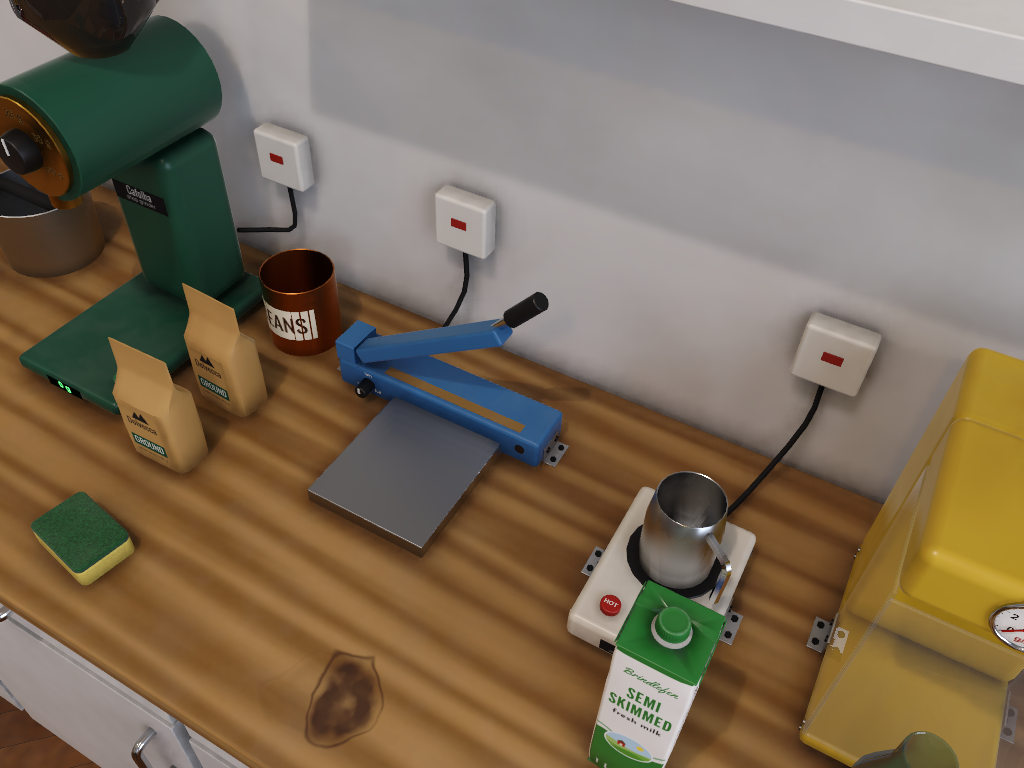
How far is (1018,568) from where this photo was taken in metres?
0.590

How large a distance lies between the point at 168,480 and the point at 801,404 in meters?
0.761

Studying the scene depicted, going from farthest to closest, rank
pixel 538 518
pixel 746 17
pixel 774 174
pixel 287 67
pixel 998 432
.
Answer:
pixel 287 67 → pixel 538 518 → pixel 774 174 → pixel 998 432 → pixel 746 17

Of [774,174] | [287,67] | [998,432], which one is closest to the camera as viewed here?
[998,432]

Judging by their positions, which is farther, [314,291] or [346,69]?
[314,291]

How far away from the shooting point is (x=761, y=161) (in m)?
0.856

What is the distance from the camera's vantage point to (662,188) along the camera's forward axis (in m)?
0.932

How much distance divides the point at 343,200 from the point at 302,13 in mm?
253

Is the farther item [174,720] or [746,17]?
[174,720]

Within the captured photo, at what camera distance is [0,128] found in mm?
937

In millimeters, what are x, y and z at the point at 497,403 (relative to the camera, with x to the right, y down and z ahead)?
(-18, 25, 1079)

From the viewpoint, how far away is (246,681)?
0.854 m

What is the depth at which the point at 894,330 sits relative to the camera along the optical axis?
2.947 ft

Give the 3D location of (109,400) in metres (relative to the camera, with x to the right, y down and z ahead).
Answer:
(-0.505, 0.021, 1.077)

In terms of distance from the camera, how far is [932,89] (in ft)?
2.425

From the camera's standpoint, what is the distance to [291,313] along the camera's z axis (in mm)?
1135

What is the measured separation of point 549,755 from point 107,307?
850 mm

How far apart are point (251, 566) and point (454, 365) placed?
1.282ft

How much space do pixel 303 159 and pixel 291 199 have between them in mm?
83

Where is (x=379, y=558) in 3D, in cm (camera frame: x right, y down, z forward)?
(-14.9, 19.6, 96.2)

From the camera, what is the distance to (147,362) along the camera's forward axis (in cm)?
94.3

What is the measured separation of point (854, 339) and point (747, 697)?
0.383m

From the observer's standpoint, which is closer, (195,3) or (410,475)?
(410,475)
